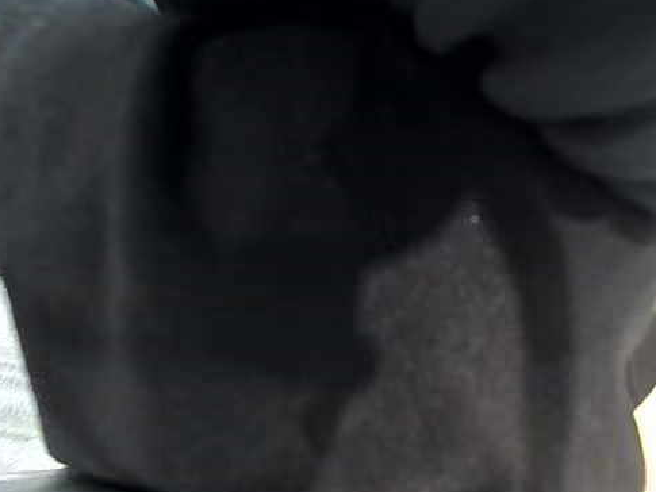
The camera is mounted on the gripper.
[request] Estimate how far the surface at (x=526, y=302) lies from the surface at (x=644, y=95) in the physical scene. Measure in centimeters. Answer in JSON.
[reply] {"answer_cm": 3.2}
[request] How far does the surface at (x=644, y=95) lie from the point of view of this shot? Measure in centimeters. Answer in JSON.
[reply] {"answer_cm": 5.2}
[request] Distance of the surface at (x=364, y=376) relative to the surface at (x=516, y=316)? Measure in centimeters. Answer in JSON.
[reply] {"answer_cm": 2.7}
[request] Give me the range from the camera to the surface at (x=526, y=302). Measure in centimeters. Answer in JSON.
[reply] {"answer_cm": 6.4}
